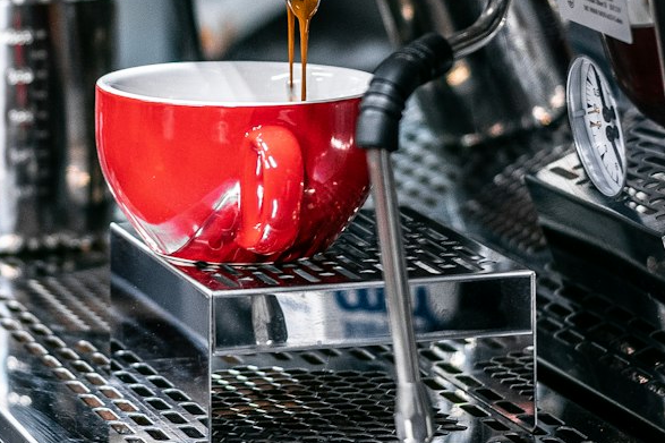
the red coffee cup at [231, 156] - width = 10 cm
